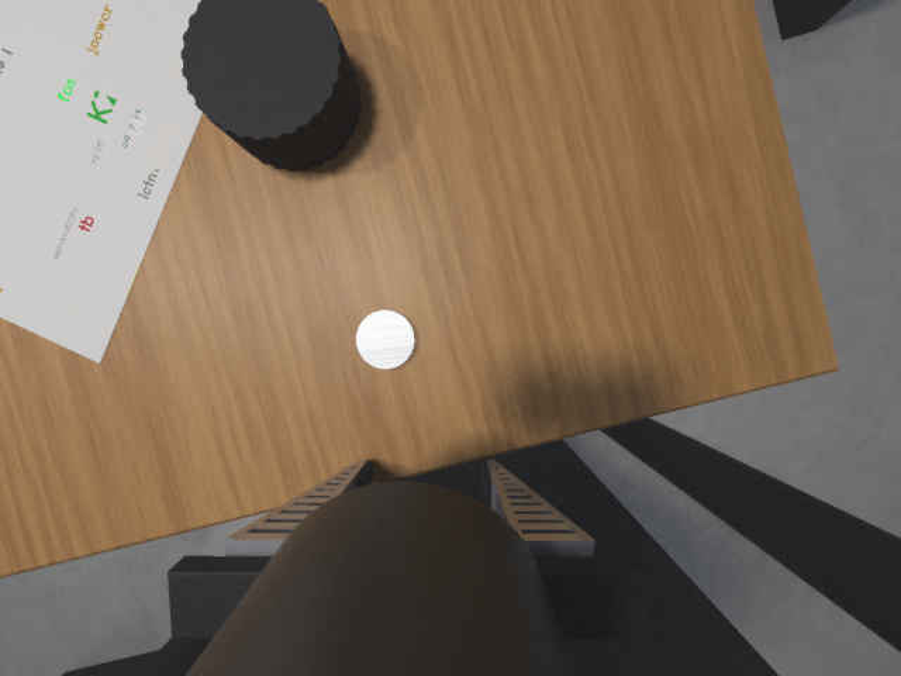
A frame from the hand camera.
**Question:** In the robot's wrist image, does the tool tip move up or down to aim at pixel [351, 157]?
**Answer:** I'd say up.

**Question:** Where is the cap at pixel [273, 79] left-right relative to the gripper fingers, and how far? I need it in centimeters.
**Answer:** 5.3 cm to the left, more or less.

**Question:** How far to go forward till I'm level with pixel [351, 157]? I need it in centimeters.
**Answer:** About 0.8 cm, forward only.

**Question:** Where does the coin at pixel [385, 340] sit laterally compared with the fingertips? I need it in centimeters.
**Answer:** My estimate is 1.8 cm to the left.

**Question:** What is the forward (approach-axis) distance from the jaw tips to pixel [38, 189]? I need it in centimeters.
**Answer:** Around 1.1 cm to go.

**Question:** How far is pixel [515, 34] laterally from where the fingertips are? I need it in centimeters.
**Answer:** Approximately 3.8 cm to the right.

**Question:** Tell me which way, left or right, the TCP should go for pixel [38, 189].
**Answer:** Left, that's it.

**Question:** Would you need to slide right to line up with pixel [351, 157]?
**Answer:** Nope.

